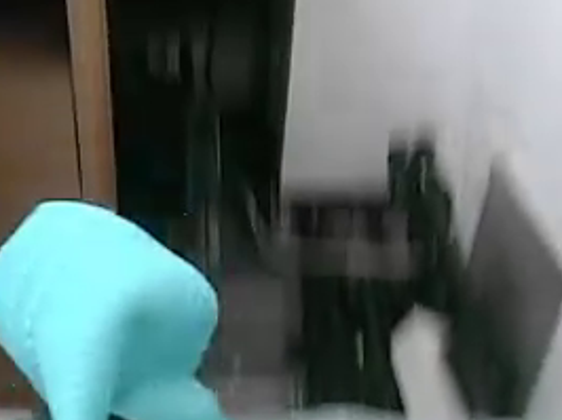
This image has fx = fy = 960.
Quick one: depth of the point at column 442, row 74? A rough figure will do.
about 129 centimeters
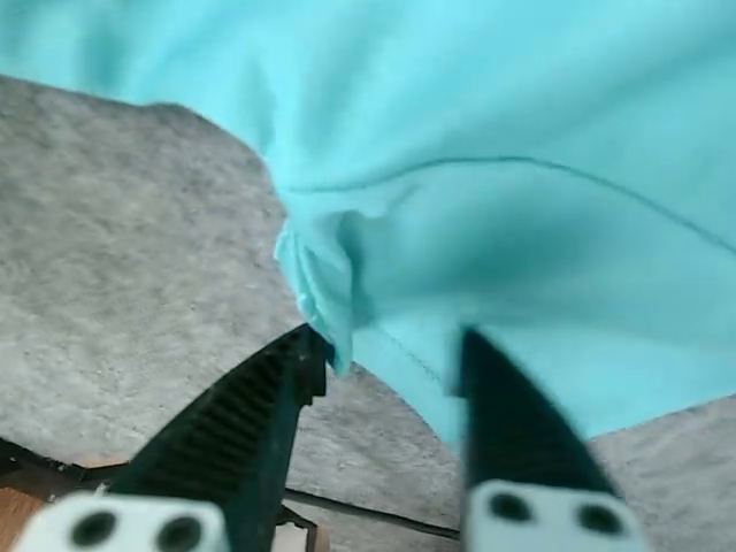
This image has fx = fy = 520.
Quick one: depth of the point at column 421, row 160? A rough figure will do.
about 11 centimeters
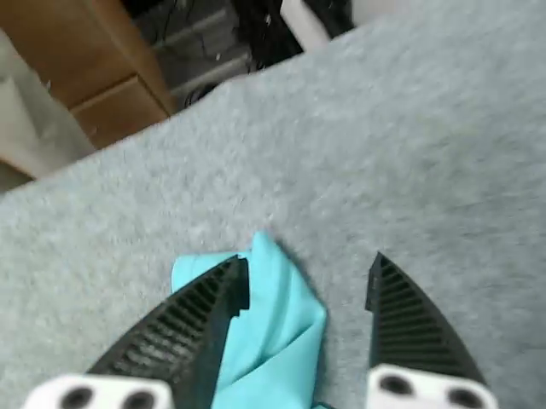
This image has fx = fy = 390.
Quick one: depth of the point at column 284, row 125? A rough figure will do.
about 30 centimeters
